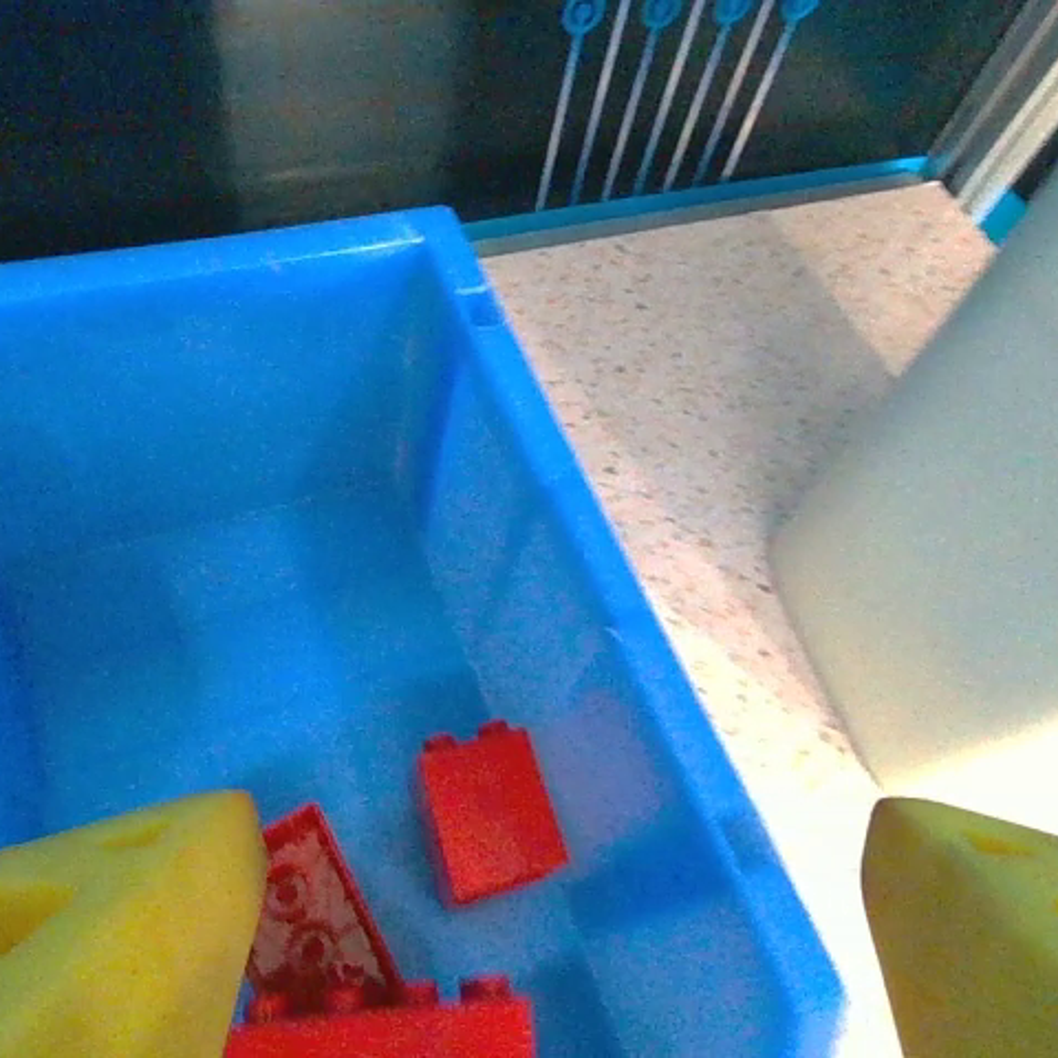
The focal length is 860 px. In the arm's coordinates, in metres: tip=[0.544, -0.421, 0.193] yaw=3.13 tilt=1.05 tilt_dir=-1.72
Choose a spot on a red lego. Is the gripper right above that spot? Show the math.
Red lego: pixel (497, 843)
Spot straight below the gripper: (415, 974)
Gap right in the picture ~ 0.017 m
Gap up in the picture ~ 0.030 m
Picture right, in the arm's axes = (cos(yaw), sin(yaw)) = (cos(3.13), sin(3.13)) = (-1.000, 0.012)
Picture up, in the arm's axes = (-sin(yaw), cos(yaw)) = (-0.012, -1.000)
Move = gap right * picture right + gap up * picture up = 0.017 * (-1.000, 0.012) + 0.030 * (-0.012, -1.000) = (-0.017, -0.030) m
Target = tip + move = (0.544, -0.421) + (-0.017, -0.030) = (0.527, -0.451) m
Distance to move = sqrt((-0.017)**2 + (-0.030)**2) = 0.034 m
Lined up (within 0.02 m)? 0.034 >= 0.02, so no
